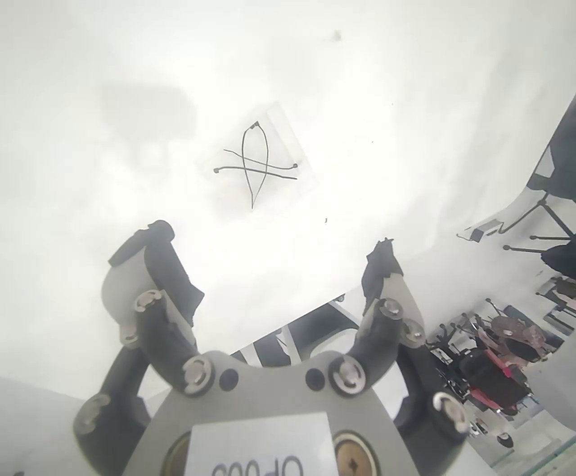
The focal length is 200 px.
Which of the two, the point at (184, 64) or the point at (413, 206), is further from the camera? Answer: The point at (413, 206).
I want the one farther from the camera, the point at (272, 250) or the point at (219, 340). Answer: The point at (219, 340).
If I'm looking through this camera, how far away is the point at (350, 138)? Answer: About 25.8 centimeters.
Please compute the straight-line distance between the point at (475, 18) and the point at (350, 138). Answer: About 18.8 centimeters.
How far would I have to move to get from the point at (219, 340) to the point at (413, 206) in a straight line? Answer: About 43.9 centimeters.
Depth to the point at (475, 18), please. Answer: About 23.3 centimeters.
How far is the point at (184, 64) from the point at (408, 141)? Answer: About 29.7 centimeters.
